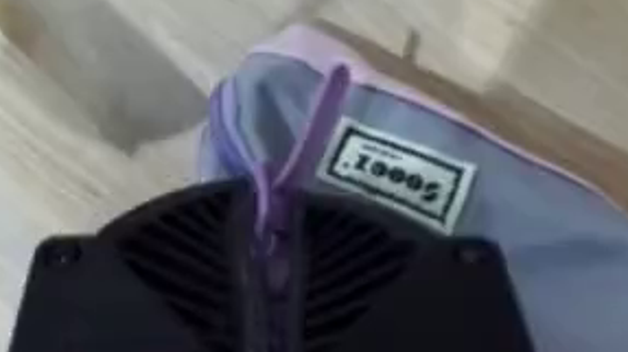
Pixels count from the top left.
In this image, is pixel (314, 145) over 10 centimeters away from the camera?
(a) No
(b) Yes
b
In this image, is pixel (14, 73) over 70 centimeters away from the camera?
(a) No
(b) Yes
a
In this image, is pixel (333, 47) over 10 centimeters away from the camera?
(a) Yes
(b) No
a
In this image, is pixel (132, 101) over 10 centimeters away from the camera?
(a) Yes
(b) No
a
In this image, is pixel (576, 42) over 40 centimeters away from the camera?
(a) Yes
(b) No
b
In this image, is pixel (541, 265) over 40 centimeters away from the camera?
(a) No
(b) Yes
a
